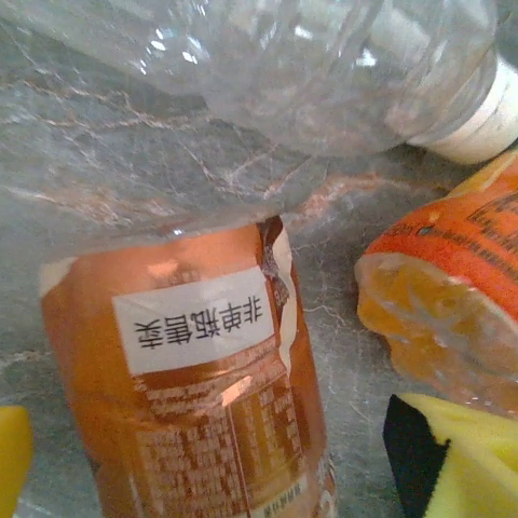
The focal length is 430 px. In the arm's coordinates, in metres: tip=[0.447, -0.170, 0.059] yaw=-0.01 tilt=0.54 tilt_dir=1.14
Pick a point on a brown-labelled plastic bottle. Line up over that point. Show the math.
Brown-labelled plastic bottle: pixel (196, 399)
Spot straight below the gripper: (206, 417)
Offset right in the picture ≈ -0.006 m
Offset up in the picture ≈ 0.010 m
Picture right, in the arm's axes = (cos(yaw), sin(yaw)) = (cos(-0.01), sin(-0.01)) = (1.000, -0.010)
Picture up, in the arm's axes = (-sin(yaw), cos(yaw)) = (0.010, 1.000)
Move = offset right * picture right + offset up * picture up = -0.006 * (1.000, -0.010) + 0.010 * (0.010, 1.000) = (-0.006, 0.010) m
New position = tip + move = (0.447, -0.170) + (-0.006, 0.010) = (0.441, -0.160) m
Distance to move = sqrt((-0.006)^2 + 0.010^2) = 0.012 m
Lined up before the move (within 0.02 m)? 0.012 < 0.02, so yes
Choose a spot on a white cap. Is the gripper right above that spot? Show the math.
White cap: pixel (489, 117)
Spot straight below the gripper: (206, 417)
Offset right in the picture ≈ 0.084 m
Offset up in the picture ≈ 0.075 m
Picture right, in the arm's axes = (cos(yaw), sin(yaw)) = (cos(-0.01), sin(-0.01)) = (1.000, -0.010)
Picture up, in the arm's axes = (-sin(yaw), cos(yaw)) = (0.010, 1.000)
Move = offset right * picture right + offset up * picture up = 0.084 * (1.000, -0.010) + 0.075 * (0.010, 1.000) = (0.085, 0.074) m
New position = tip + move = (0.447, -0.170) + (0.085, 0.074) = (0.532, -0.096) m
Distance to move = sqrt(0.085^2 + 0.074^2) = 0.113 m
Lined up (within 0.02 m)? 0.113 >= 0.02, so no
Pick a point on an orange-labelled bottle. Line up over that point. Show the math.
Orange-labelled bottle: pixel (465, 314)
Spot straight below the gripper: (206, 417)
Offset right in the picture ≈ 0.059 m
Offset up in the picture ≈ 0.021 m
Picture right, in the arm's axes = (cos(yaw), sin(yaw)) = (cos(-0.01), sin(-0.01)) = (1.000, -0.010)
Picture up, in the arm's axes = (-sin(yaw), cos(yaw)) = (0.010, 1.000)
Move = offset right * picture right + offset up * picture up = 0.059 * (1.000, -0.010) + 0.021 * (0.010, 1.000) = (0.059, 0.020) m
New position = tip + move = (0.447, -0.170) + (0.059, 0.020) = (0.506, -0.150) m
Distance to move = sqrt(0.059^2 + 0.020^2) = 0.062 m
Lined up before the move (within 0.02 m)? 0.062 >= 0.02, so no
